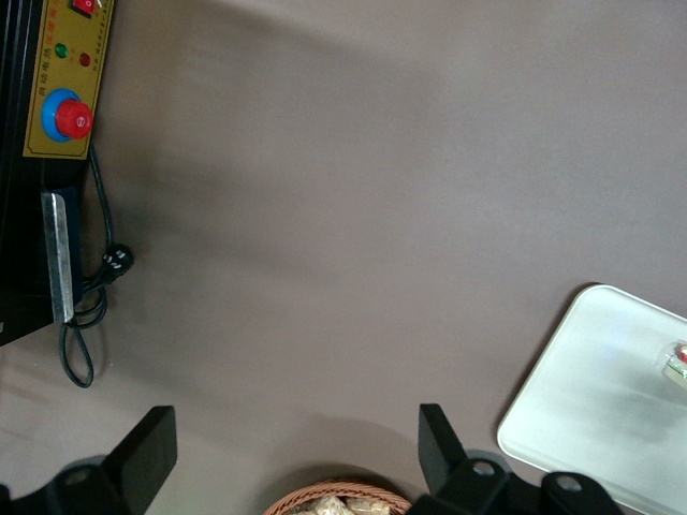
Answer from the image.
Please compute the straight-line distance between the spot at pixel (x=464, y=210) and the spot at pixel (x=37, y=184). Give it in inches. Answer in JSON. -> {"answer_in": 18.7}
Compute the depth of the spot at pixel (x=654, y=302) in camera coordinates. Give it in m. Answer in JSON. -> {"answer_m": 0.511}
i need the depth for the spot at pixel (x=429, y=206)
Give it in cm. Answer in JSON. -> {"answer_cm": 50.2}
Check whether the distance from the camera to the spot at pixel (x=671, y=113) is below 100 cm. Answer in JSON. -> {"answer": true}
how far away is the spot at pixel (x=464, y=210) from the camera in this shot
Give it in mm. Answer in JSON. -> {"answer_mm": 501}
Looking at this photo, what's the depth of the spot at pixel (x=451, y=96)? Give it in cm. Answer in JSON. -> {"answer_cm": 47.7}
